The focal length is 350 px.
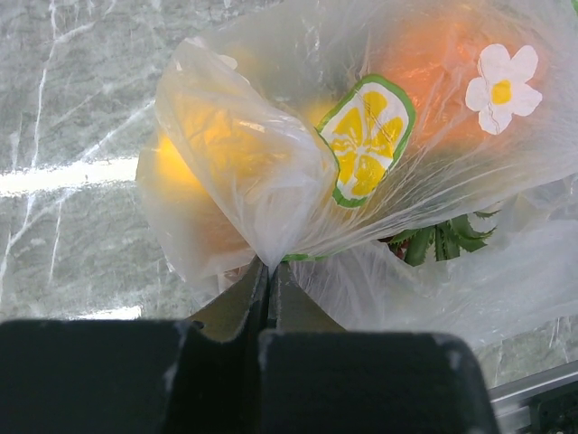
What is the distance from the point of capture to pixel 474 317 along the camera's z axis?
327 mm

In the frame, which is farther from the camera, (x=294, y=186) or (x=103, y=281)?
(x=103, y=281)

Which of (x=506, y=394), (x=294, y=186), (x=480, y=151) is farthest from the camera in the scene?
(x=506, y=394)

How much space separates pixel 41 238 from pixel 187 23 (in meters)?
0.193

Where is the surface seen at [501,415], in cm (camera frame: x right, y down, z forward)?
(22.2, 20.4, 36.3)

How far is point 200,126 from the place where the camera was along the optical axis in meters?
0.178

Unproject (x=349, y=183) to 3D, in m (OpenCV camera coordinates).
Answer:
(0.025, -0.014, 0.142)

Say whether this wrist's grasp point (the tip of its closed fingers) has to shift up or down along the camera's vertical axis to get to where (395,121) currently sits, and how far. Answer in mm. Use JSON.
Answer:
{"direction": "up", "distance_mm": 57}

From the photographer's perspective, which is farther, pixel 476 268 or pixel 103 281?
pixel 476 268

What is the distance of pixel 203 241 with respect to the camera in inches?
9.10

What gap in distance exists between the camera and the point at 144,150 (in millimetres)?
262

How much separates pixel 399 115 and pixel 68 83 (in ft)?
0.779

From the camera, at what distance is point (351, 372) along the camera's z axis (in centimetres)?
3.3

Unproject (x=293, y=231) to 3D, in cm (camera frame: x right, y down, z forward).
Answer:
(0.2, 0.4, 13.4)

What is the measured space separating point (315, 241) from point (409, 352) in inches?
4.15

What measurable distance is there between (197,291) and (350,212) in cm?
17.3

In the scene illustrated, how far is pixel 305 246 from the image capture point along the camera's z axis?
13.8 cm

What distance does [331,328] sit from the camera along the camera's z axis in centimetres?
7.7

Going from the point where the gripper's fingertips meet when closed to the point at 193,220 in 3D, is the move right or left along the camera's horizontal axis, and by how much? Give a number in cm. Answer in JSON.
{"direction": "left", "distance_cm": 5.5}

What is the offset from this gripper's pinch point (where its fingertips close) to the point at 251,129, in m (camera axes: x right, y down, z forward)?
(-0.010, -0.058, 0.010)

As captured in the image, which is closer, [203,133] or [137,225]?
[203,133]

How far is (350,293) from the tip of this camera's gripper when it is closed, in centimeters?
12.7

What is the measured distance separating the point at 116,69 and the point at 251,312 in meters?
0.248

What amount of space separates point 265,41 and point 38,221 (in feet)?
0.674

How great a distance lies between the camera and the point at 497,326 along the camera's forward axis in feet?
1.133

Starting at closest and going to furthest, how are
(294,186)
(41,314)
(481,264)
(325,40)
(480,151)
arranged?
(294,186) → (480,151) → (325,40) → (41,314) → (481,264)

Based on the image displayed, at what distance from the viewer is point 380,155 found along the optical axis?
143 mm
